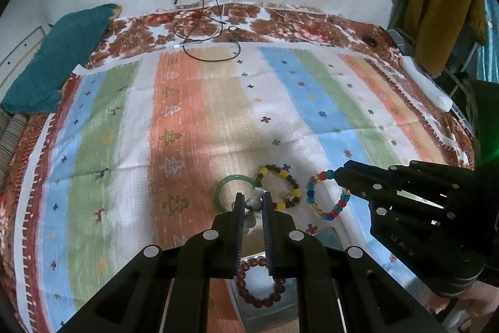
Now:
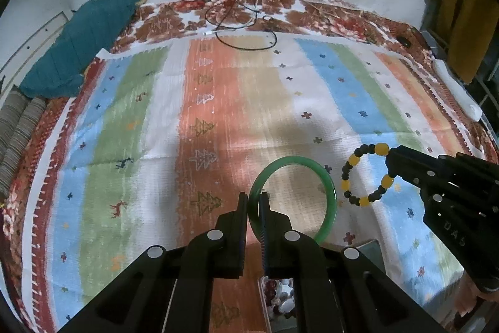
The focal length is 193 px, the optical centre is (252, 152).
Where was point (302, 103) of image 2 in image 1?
[262, 109]
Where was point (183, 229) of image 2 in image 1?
[157, 229]
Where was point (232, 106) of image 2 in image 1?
[197, 116]
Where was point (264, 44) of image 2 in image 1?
[228, 55]
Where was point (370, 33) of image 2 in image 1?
[335, 36]
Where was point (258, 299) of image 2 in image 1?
[227, 289]
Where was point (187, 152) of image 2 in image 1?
[158, 161]
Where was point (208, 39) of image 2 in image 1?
[175, 53]
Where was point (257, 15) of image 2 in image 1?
[223, 26]
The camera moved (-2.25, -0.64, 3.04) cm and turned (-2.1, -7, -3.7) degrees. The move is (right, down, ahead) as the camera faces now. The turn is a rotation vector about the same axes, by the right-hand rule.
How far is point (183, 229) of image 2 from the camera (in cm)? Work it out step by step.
In image 1: (157, 229)
Lens distortion: too large to triangulate
Estimated depth ≈ 22.1 cm
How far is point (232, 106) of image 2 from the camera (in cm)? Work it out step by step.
In image 1: (197, 116)
Lens distortion: small
Without the rotation = (197, 116) rotated by (2.1, 7, 3.7) degrees = (224, 107)
Shift in x = 224 - 232 = -8 px, too small to triangulate
Estimated depth ≈ 34.5 cm
